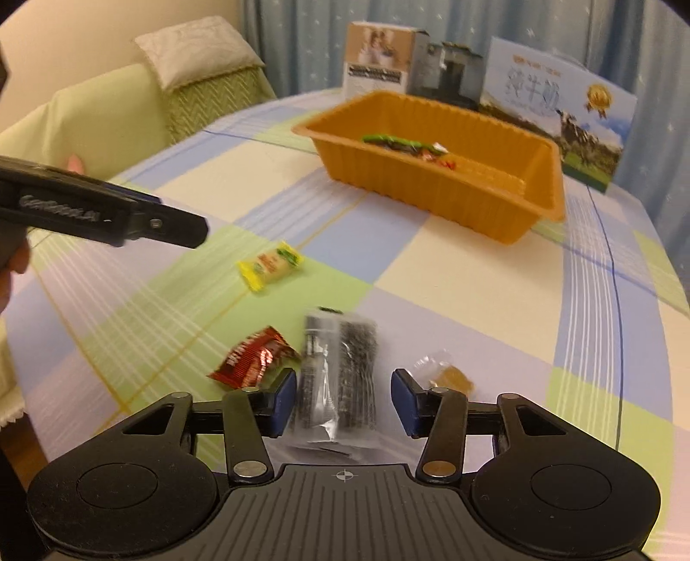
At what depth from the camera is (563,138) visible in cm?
40.8

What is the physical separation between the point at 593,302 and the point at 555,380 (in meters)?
0.114

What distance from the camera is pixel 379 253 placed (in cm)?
26.5

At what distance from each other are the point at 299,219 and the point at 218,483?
0.263 metres

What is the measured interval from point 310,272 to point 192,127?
112.4 centimetres

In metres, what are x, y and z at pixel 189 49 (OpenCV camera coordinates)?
(-0.580, -0.939, 0.843)

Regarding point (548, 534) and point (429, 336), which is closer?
point (548, 534)

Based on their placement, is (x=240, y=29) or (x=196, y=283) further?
(x=240, y=29)

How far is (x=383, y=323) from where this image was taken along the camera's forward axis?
0.216m

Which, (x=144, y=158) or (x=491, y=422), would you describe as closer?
(x=491, y=422)

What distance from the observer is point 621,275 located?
26.7 cm

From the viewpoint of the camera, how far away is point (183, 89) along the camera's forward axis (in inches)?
35.50

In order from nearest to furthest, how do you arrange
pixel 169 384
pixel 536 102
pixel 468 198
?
pixel 169 384
pixel 468 198
pixel 536 102

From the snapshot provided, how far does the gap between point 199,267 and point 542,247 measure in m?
0.326

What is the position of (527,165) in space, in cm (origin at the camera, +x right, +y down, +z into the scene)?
(24.4, -17.6, 35.3)

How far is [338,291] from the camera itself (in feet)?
0.768

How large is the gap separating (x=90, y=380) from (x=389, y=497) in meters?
0.217

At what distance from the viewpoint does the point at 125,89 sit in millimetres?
811

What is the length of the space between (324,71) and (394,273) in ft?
3.950

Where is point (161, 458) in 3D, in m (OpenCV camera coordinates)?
(-0.039, 0.034, 0.055)

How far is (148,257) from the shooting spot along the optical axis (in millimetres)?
251

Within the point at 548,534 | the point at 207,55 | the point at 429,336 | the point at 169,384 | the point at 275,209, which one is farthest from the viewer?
the point at 207,55

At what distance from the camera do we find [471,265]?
10.25 inches
